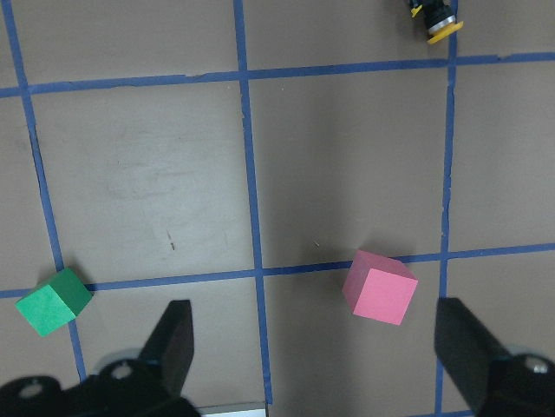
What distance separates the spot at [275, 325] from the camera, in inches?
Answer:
20.8
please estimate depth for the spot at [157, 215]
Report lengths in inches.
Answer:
19.0
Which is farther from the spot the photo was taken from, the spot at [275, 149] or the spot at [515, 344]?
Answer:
spot at [515, 344]
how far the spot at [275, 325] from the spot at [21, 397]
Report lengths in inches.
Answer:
17.9
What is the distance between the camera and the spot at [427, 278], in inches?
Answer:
20.7
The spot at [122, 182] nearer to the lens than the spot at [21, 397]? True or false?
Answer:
False
